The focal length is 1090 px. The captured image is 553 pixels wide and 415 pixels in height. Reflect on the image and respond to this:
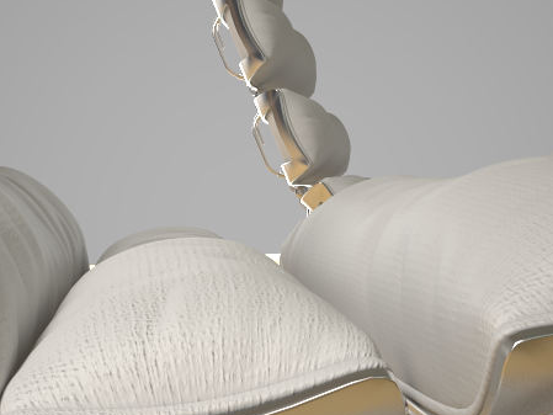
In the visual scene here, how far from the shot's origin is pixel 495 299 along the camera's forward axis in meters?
0.35

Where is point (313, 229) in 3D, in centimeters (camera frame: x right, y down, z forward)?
(2, 1, 74)

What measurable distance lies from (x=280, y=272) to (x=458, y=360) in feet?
0.23

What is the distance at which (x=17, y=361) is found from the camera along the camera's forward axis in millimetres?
381

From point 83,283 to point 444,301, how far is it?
0.14 meters

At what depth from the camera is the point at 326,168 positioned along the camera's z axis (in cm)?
171

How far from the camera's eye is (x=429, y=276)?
425mm

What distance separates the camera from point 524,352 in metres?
0.33

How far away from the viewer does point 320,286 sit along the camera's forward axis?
679mm

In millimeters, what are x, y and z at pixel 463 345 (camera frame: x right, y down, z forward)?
(63, 46, 370)

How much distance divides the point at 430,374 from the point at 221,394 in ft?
0.42

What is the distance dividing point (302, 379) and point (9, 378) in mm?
96

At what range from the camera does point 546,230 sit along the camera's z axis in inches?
14.3

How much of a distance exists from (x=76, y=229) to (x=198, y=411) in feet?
1.35

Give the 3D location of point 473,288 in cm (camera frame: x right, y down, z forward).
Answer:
(7, 3, 37)

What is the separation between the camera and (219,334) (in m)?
0.34

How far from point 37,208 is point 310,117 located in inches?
37.5

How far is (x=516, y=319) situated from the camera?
0.34 meters
